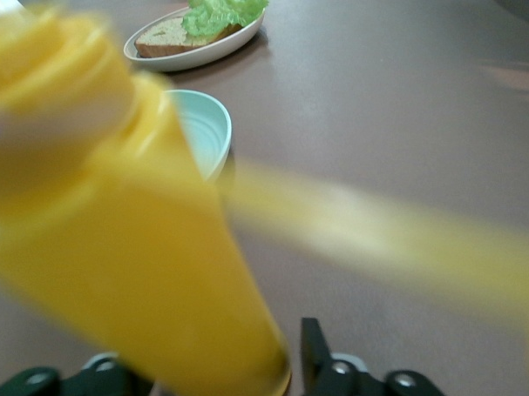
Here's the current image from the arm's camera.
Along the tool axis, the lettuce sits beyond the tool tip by 0.288 m.
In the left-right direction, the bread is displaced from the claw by 0.108 m left.
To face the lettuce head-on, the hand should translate 0.046 m left and 0.270 m up.
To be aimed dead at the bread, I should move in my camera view up.
